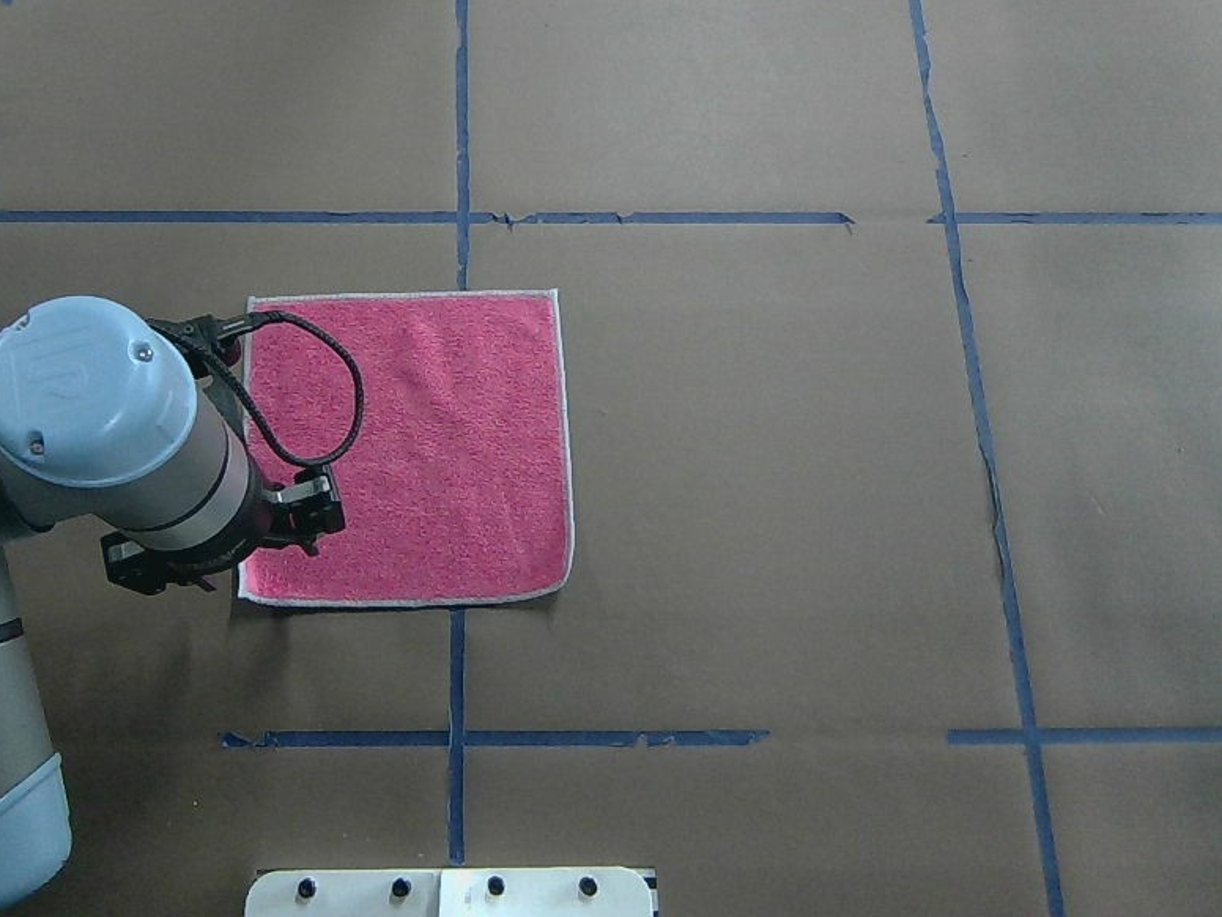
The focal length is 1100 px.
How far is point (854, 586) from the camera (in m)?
0.795
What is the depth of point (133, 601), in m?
0.790
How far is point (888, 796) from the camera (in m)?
0.745
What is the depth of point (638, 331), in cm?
86.3
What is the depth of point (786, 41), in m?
0.967
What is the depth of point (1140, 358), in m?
0.859
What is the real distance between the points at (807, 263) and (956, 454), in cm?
18.6
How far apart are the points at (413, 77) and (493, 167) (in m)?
0.110
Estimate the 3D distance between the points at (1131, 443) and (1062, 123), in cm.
28.1
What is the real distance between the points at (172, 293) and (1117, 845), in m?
0.779
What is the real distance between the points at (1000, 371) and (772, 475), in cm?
20.3
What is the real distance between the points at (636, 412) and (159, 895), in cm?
46.8
